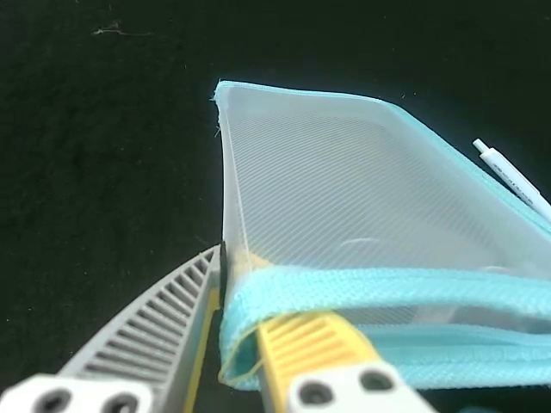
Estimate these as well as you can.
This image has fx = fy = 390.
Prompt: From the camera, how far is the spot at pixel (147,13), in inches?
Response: Roughly 11.9 in.

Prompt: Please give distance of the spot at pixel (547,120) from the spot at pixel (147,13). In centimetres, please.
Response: roughly 31.5 cm

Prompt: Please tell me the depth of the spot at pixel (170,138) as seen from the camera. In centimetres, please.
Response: The camera is 27.4 cm from the spot at pixel (170,138).

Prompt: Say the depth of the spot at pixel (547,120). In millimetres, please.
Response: Roughly 296 mm from the viewpoint.

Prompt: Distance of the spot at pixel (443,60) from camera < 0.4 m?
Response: yes

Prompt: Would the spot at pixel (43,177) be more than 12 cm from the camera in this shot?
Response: yes

